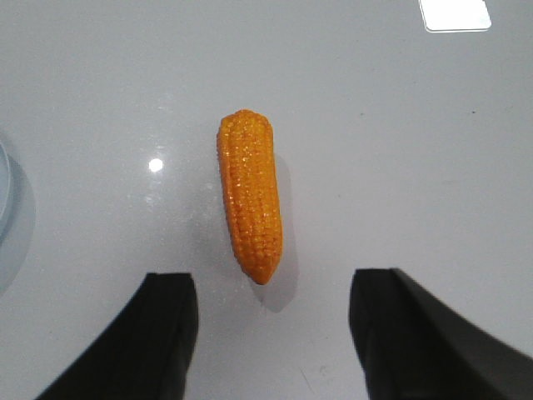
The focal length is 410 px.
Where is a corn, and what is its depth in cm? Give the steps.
Location: (245, 142)
Opposite edges: (242, 110), (259, 283)
Span in the image = sqrt((259 - 242)^2 + (283 - 110)^2) = 174 px
Real span ≈ 13.4 cm
Distance from the camera = focal length * real span / span in the image = 410 * 13.4 / 174 = 31.6 cm
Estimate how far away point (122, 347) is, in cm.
8.4
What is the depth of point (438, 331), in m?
0.083
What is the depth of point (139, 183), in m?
0.343
